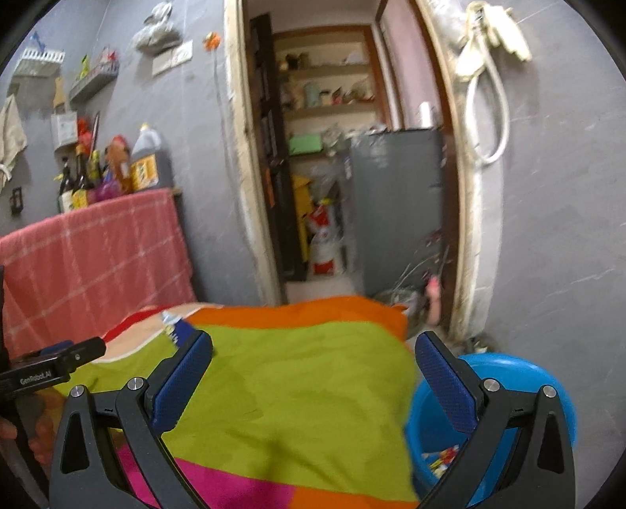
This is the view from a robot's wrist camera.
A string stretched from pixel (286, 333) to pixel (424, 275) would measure 95 cm.
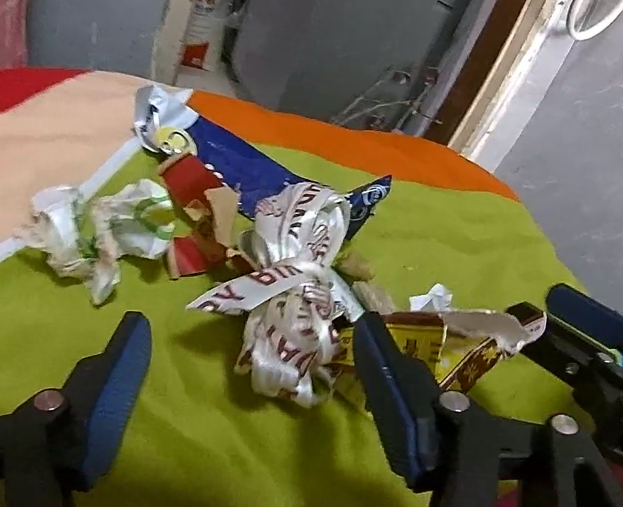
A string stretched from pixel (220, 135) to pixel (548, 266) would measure 25 cm.
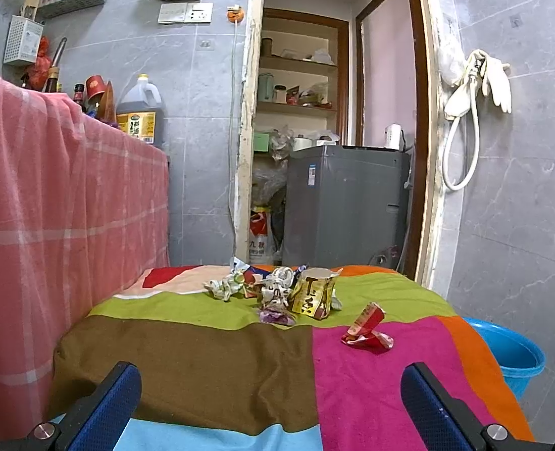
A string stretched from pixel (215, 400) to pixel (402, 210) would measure 143 cm.
